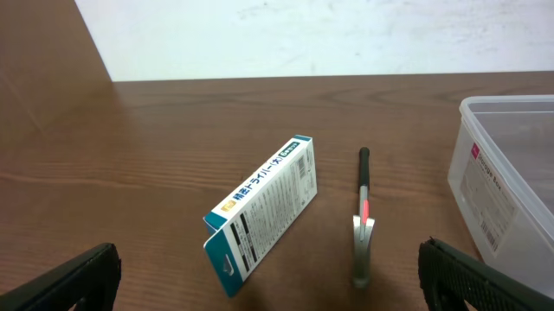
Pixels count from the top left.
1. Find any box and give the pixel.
column 264, row 212
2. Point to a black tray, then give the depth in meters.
No black tray in view, so I can't say.
